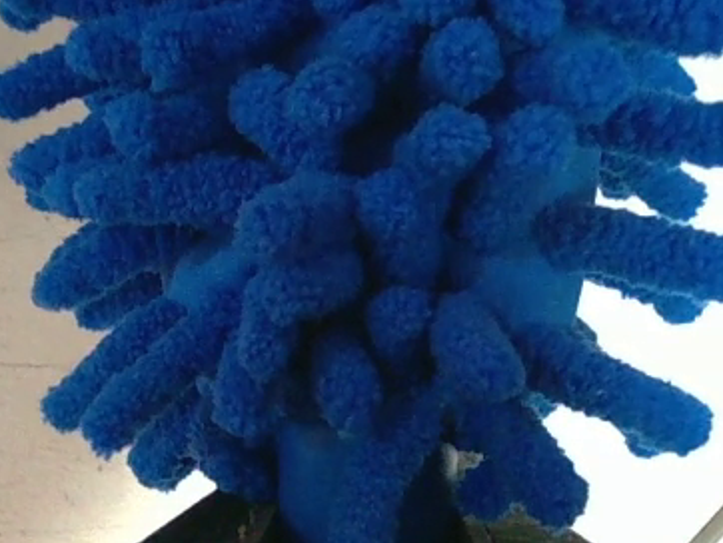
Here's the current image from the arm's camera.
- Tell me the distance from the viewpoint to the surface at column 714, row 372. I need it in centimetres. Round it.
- ~21 cm
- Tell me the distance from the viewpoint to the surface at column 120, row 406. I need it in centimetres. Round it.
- ~9 cm
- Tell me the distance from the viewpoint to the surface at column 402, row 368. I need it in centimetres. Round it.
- ~9 cm
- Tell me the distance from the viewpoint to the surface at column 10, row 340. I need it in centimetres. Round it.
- ~23 cm
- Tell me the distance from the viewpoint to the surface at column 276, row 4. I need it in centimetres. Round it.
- ~9 cm
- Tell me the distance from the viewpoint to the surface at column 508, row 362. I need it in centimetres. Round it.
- ~8 cm
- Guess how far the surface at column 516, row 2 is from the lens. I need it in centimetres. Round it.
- ~8 cm
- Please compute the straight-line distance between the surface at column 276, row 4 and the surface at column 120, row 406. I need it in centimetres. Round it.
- ~5 cm
